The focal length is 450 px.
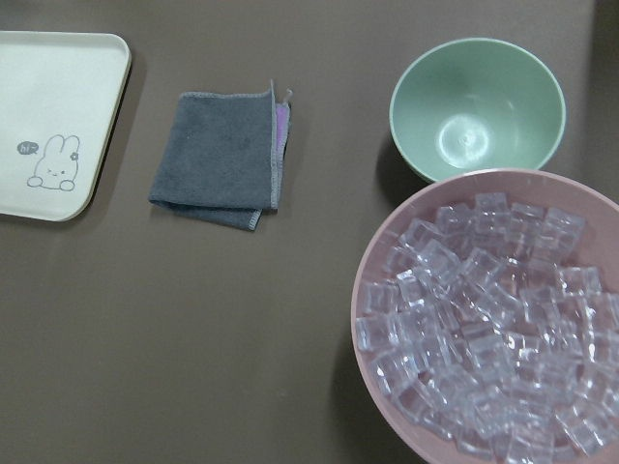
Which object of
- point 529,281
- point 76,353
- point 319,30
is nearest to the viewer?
point 529,281

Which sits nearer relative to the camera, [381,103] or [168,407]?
[168,407]

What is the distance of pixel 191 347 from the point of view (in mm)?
408

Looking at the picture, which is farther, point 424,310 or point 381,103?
point 381,103

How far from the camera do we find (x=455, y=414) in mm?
296

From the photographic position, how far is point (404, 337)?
302mm

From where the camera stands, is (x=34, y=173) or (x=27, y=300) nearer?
(x=27, y=300)

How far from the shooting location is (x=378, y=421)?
0.364 metres

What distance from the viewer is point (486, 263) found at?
335 millimetres

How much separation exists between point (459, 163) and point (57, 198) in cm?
40.9

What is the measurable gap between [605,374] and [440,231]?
0.462 ft

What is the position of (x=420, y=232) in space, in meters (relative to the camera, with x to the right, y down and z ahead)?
(0.079, 0.001, 0.324)

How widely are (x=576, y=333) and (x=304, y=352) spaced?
20.9cm

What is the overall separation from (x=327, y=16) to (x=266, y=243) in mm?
251

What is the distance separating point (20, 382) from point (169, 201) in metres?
0.227

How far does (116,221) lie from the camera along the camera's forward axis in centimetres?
45.6

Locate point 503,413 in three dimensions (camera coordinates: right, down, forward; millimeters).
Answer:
(126, 120, 292)

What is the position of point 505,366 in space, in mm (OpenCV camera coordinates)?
(134, 94, 307)

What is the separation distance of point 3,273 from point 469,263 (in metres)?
0.459

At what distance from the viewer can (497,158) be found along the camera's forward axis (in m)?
0.391

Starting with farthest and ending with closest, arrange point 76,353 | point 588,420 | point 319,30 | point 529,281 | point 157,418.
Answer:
1. point 319,30
2. point 76,353
3. point 157,418
4. point 529,281
5. point 588,420

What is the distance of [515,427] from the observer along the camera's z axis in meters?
0.287

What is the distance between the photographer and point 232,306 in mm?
411
